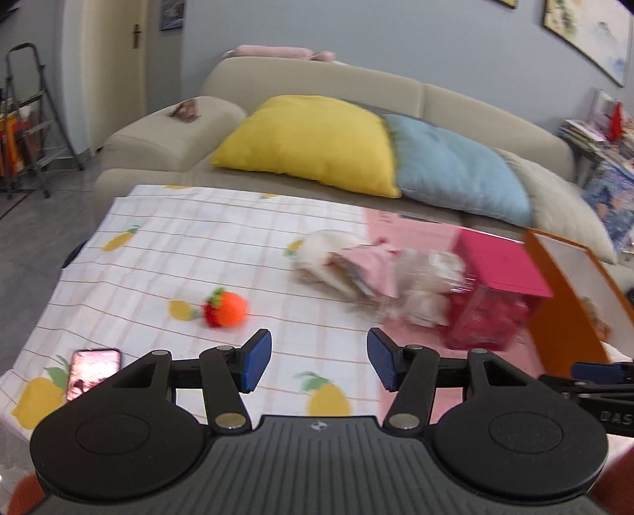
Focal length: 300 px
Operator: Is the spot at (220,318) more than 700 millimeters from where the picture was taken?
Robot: no
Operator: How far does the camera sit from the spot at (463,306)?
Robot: 338 millimeters
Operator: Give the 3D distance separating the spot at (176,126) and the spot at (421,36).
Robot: 1207 millimeters
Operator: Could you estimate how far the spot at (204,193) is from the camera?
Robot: 592 millimeters
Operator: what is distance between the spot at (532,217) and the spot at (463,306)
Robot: 541 millimeters
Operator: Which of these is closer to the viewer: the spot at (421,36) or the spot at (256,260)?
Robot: the spot at (256,260)
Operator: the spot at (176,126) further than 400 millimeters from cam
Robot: yes
